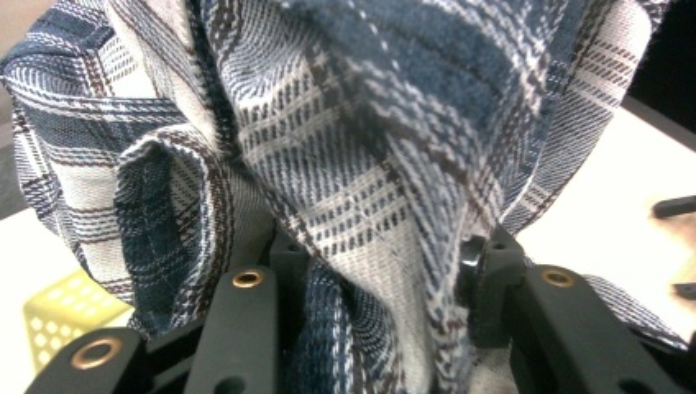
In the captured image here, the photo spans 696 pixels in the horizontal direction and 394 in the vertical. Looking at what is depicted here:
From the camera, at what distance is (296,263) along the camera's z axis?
7.7 centimetres

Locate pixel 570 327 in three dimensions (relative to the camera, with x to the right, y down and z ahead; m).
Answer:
(0.037, 0.021, 0.058)

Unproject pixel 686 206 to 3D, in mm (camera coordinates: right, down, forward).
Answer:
(378, 10, 395)

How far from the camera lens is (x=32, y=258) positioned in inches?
14.52

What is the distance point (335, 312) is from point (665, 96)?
687mm

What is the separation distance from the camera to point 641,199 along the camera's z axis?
17.04 inches

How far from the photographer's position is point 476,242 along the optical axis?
0.237 ft

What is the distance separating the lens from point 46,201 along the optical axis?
97 millimetres

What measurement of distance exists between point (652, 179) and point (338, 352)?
1.796ft

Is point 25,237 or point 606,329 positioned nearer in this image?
point 606,329

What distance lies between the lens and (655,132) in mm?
494

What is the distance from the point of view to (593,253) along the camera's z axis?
392 millimetres

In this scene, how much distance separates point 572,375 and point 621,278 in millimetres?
420

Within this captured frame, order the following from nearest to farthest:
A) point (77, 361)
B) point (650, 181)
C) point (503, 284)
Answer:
point (77, 361), point (503, 284), point (650, 181)

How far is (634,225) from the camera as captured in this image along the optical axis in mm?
413

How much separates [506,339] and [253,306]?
0.056 meters

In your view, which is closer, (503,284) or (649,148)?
(503,284)

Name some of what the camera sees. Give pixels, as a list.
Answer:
- cloth [370, 164]
